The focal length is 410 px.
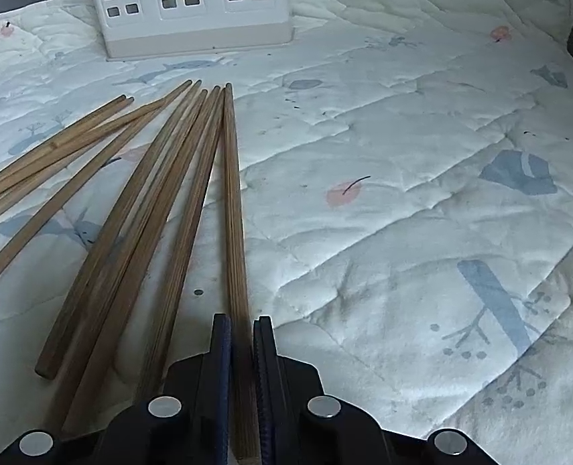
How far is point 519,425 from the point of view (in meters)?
0.10

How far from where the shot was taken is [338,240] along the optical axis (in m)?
0.16

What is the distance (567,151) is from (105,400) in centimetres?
26.1

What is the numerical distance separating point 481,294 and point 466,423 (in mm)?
50

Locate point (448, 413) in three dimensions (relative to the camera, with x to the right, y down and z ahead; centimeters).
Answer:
(4.9, 5.3, 10.8)

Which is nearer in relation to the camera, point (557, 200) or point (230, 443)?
point (230, 443)

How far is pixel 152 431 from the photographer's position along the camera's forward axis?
0.07 metres

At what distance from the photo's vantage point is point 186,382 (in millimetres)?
88

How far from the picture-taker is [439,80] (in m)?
0.28

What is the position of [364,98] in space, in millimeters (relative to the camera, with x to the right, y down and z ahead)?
(52, -87, 258)

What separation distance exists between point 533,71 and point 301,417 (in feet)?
1.17

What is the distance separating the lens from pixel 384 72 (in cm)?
29.2

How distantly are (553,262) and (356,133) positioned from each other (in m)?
0.13

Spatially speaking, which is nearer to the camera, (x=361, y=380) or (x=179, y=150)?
(x=361, y=380)

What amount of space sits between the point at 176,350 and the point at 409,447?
84mm

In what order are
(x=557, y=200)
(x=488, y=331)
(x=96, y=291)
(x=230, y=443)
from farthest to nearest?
1. (x=557, y=200)
2. (x=96, y=291)
3. (x=488, y=331)
4. (x=230, y=443)

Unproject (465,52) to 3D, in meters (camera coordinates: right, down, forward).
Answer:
(0.167, -0.160, 0.324)

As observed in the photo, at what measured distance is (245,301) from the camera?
141 millimetres

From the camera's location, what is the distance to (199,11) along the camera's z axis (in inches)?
12.86

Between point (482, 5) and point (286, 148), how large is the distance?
0.31 meters

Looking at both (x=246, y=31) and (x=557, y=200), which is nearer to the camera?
(x=557, y=200)

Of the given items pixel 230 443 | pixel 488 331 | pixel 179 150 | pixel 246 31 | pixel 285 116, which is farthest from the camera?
pixel 246 31

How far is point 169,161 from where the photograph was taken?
209 mm
